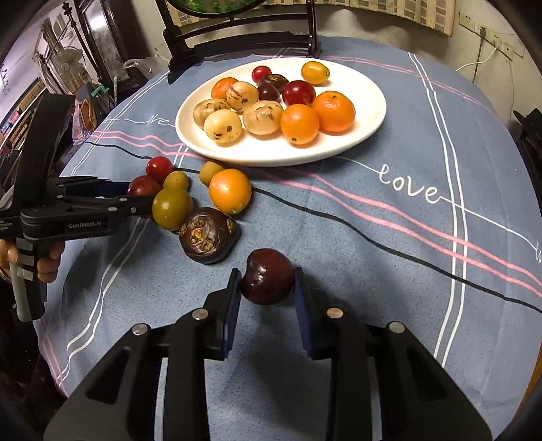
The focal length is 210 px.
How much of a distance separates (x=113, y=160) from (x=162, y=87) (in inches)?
9.90

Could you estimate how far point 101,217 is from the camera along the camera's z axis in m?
0.111

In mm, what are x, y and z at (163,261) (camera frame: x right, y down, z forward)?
(-96, 36, 170)

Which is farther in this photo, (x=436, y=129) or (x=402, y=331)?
(x=436, y=129)

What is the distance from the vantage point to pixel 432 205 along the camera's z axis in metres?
0.145

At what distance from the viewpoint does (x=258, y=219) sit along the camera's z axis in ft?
0.563

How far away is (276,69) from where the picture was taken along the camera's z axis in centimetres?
27.2

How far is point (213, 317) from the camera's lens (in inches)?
3.07

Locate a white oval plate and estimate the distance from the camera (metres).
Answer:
(359, 85), 0.215 metres

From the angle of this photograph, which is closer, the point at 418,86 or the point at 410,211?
the point at 410,211

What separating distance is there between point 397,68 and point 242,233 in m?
0.405

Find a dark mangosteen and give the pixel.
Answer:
(208, 236)

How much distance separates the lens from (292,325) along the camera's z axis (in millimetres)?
129

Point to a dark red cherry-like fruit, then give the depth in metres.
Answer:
(268, 276), 0.107 metres

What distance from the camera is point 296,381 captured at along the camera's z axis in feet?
0.353

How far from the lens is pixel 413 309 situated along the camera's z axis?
0.373 feet

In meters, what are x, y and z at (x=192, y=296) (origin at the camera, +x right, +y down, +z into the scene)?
(-0.061, 0.060, 0.151)

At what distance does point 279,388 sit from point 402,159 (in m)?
0.227

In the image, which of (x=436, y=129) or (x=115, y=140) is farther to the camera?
(x=115, y=140)
